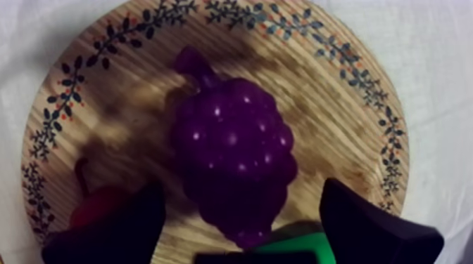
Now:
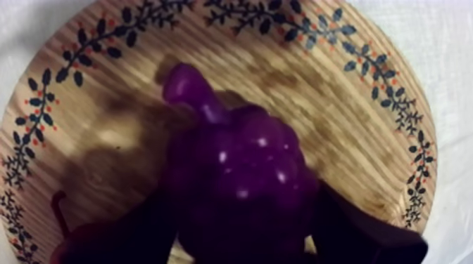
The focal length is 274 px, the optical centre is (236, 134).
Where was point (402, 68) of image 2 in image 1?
[365, 54]
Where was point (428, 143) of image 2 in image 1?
[396, 118]
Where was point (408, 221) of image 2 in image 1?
[387, 190]
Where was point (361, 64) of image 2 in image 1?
[329, 51]
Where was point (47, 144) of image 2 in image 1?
[74, 119]
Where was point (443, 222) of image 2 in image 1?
[424, 198]
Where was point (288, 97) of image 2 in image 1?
[271, 79]
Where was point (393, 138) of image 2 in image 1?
[362, 113]
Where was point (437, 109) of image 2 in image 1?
[404, 91]
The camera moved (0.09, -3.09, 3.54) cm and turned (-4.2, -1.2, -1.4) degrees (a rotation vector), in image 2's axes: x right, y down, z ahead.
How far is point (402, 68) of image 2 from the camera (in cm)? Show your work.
In image 1: (365, 54)
Lens distortion: too large to triangulate
Depth ≈ 14.1 cm
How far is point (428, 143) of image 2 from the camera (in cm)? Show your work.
In image 1: (396, 118)
Lens distortion: too large to triangulate
Depth ≈ 15.8 cm
